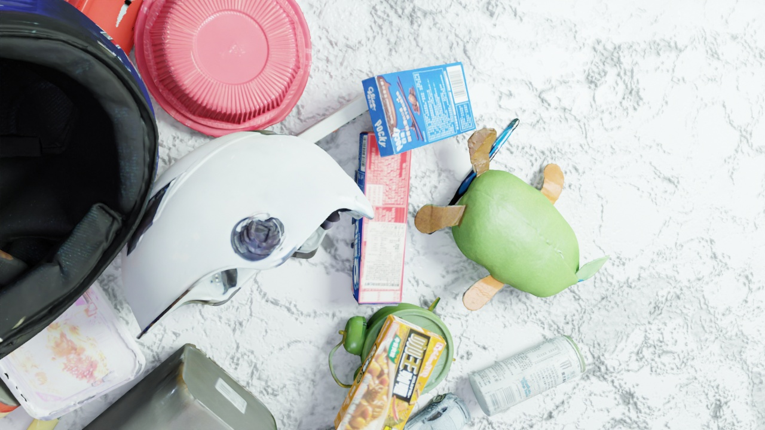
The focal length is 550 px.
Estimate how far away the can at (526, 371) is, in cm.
73.6
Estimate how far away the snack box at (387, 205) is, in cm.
66.6
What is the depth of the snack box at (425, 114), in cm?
62.7
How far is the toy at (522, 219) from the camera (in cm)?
68.4
